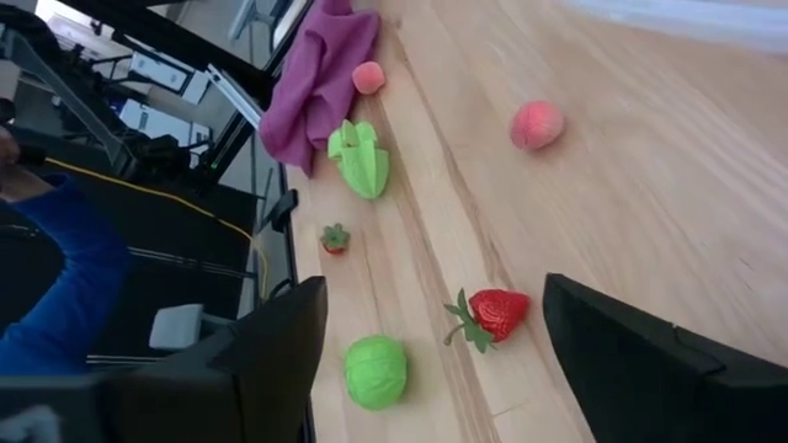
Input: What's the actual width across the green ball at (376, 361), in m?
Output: 0.043
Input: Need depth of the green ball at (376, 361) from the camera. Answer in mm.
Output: 274
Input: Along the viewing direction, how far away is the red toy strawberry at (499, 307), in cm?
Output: 22.7
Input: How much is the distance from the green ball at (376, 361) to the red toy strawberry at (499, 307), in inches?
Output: 3.9
